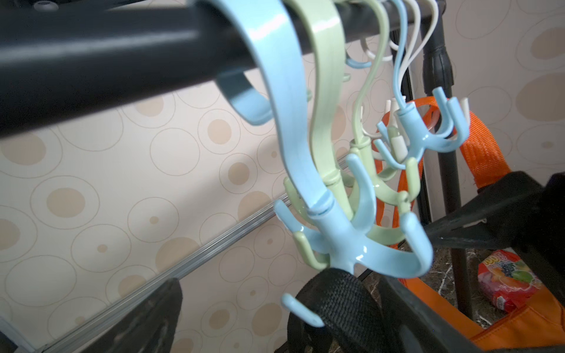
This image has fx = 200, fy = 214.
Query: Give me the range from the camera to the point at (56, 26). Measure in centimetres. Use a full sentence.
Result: The point at (56, 26) sits 4.4 centimetres from the camera.
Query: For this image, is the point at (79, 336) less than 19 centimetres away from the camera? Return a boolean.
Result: False
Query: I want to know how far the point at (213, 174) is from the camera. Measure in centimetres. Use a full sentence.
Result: From the lens, the point at (213, 174) is about 49.6 centimetres away.
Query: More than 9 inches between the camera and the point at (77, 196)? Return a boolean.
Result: True
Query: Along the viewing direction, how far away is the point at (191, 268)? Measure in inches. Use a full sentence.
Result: The point at (191, 268) sits 20.1 inches from the camera.
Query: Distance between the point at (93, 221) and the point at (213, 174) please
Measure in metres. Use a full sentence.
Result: The point at (213, 174) lies at a distance from the point at (93, 221) of about 0.254 metres.
